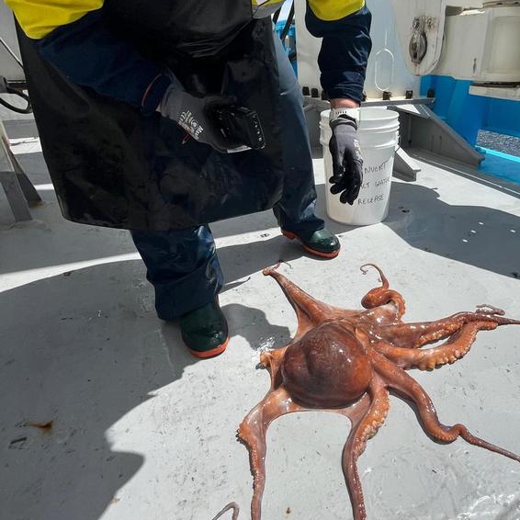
Report the depth value at the navy work trousers. I need it in inches.
50.7
Depth order question: does the green rubber boot at (317, 243) come after the black rubber apron going away from the camera? Yes or no?
Yes
How far apart are the white plastic bucket at (372, 167) and the black work glove at (345, 159) in real space, point to point? I need it in inches.
11.6
For the log: distance between the black rubber apron at (154, 148) and the green rubber boot at (317, 243)? I need it in inches.
25.1
